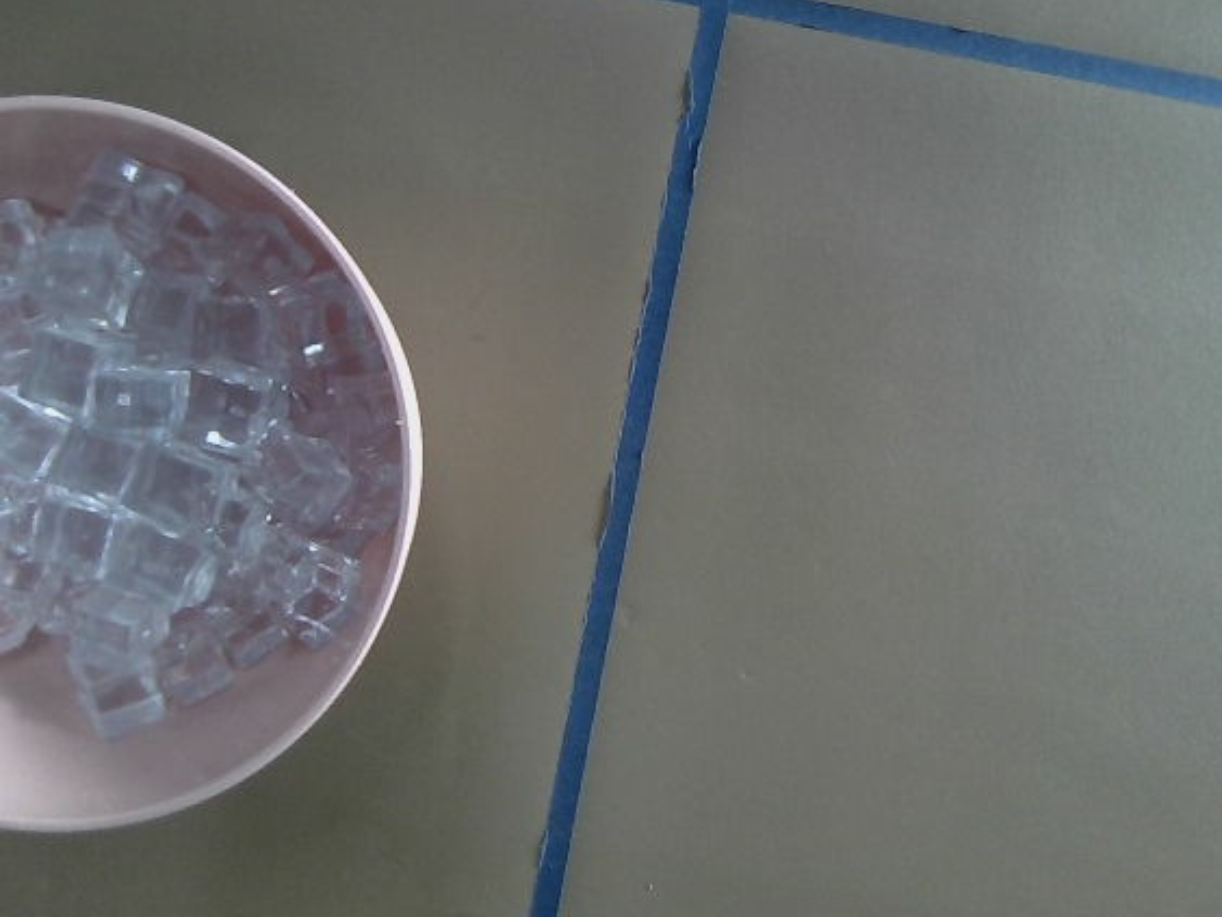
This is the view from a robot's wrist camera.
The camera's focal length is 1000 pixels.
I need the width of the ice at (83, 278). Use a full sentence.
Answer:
Width-wise, the ice at (83, 278) comes in at 34mm.
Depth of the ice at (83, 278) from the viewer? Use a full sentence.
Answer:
The distance between the lens and the ice at (83, 278) is 305mm.
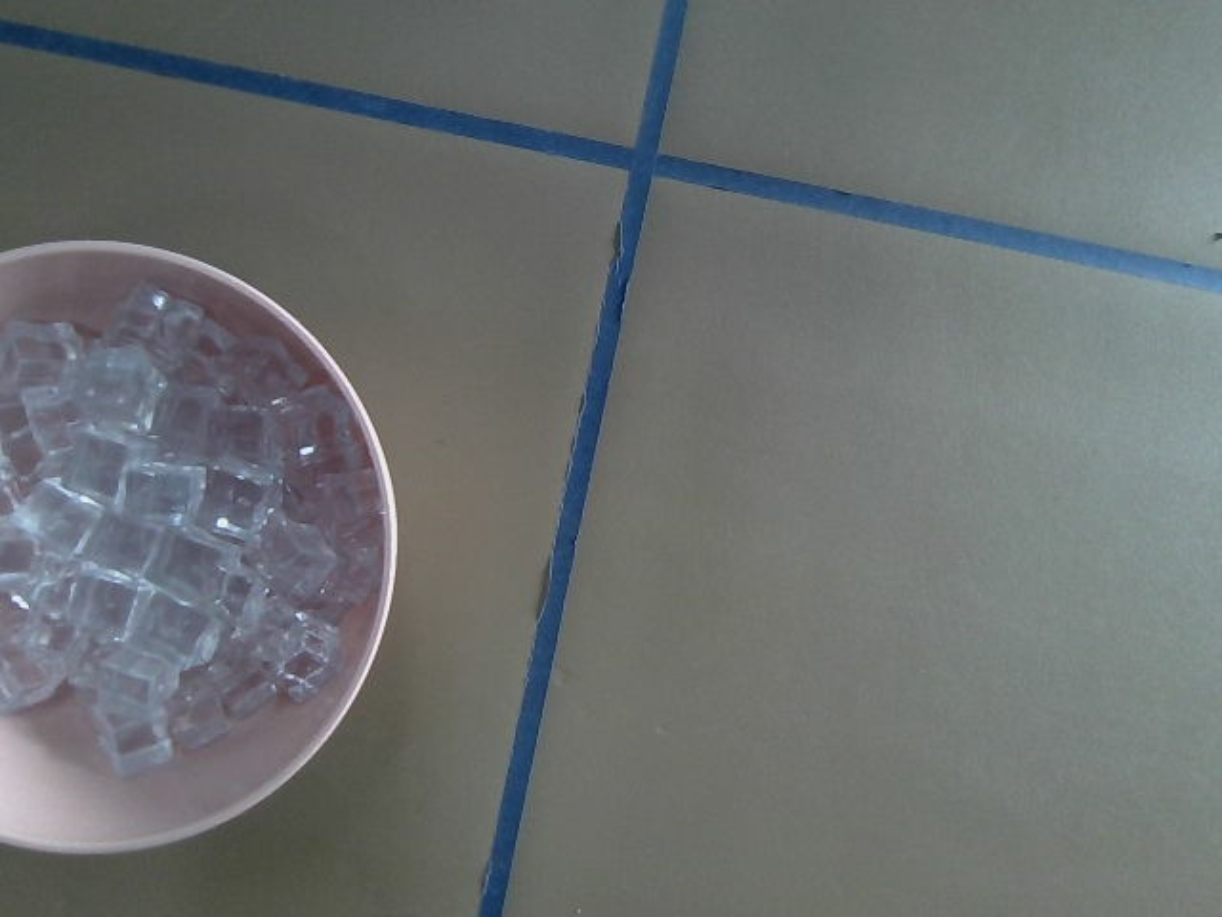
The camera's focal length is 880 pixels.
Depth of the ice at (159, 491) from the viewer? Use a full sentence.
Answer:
The distance between the lens and the ice at (159, 491) is 323mm.
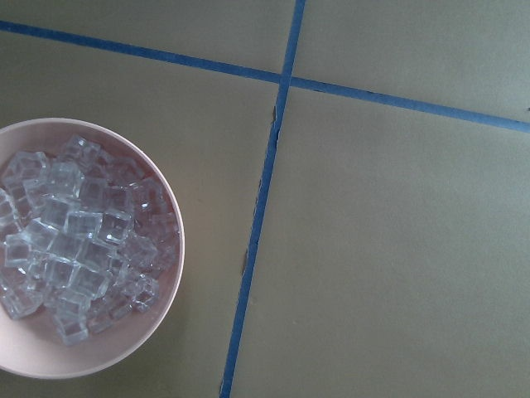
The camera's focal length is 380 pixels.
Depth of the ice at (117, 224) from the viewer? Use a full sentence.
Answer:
The distance between the lens and the ice at (117, 224) is 339mm.
